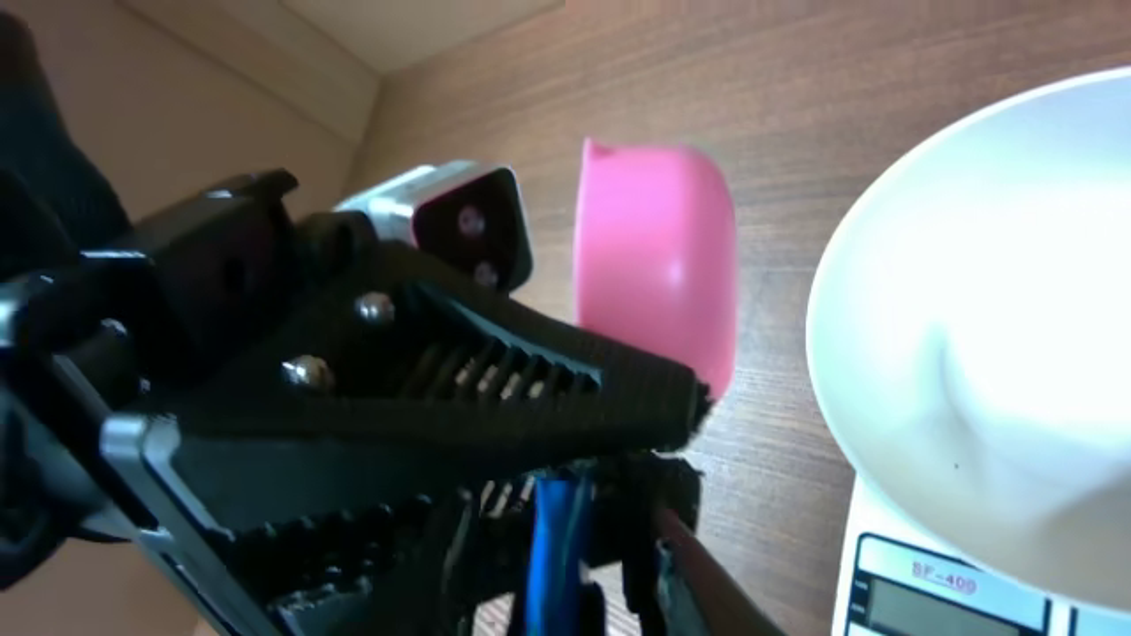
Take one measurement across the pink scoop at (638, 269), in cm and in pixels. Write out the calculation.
Physical size ~ 3.3 cm
Edge pixels: (575, 269), (736, 269)
Apparent size = 736 - 575 = 161 px
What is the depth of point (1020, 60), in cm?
29.9
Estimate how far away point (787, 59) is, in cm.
39.3
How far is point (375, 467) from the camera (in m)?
0.084
